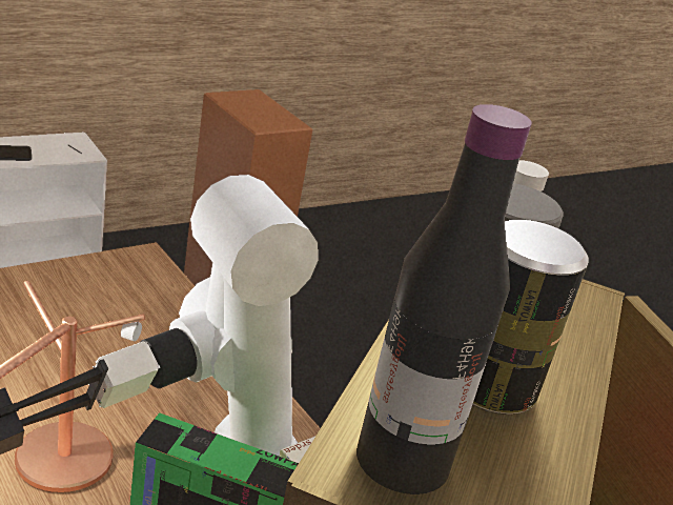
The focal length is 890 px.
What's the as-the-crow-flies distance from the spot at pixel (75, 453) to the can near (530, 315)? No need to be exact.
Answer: 0.9 meters
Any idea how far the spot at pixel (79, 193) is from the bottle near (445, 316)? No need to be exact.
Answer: 2.1 meters
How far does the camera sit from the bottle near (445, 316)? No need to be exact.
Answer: 0.5 meters
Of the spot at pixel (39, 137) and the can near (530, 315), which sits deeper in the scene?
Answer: the spot at pixel (39, 137)
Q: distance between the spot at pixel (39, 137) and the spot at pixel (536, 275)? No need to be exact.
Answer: 2.0 meters
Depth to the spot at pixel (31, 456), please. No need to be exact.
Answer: 1.2 meters
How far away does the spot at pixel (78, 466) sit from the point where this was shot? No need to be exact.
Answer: 1.2 meters
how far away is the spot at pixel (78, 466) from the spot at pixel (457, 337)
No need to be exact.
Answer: 0.9 meters
